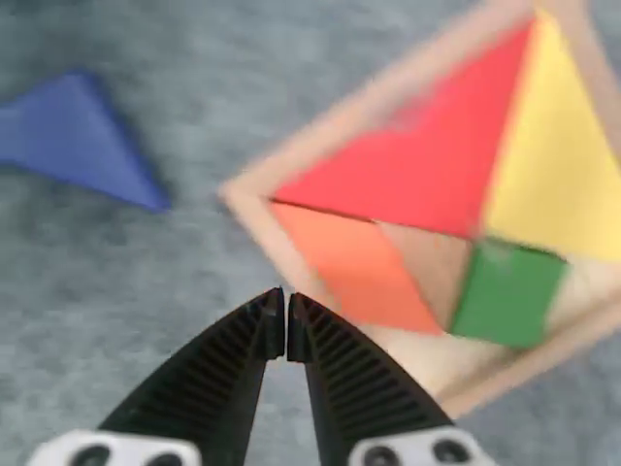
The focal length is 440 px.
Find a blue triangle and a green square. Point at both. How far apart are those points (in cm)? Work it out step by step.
Blue triangle: at (79, 141), depth ≈ 13.3 cm
Green square: at (505, 292), depth ≈ 15.7 cm
Offset in the image plane ≈ 14.8 cm
Depth offset = 15.7 - 13.3 = 2.4 cm
Straight-line distance = √(offset in the image plane² + depth offset²) = √(14.8² + 2.4²) = 15.0 cm
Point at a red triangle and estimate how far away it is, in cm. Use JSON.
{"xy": [417, 156], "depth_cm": 14.1}
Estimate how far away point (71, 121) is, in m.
0.132
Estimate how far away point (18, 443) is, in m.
0.170
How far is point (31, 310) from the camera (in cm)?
15.6
